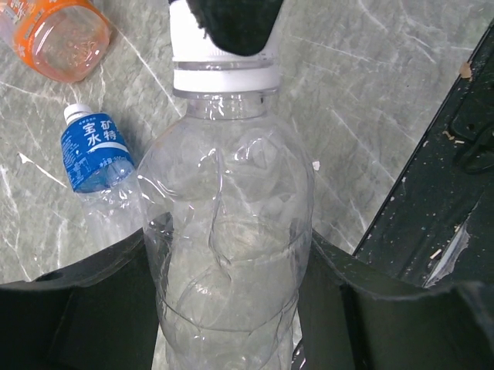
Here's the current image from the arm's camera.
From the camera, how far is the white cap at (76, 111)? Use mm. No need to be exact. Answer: Depth: 338 mm.
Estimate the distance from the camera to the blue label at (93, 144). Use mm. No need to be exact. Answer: It's 312 mm away.
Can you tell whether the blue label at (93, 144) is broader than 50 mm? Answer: Yes
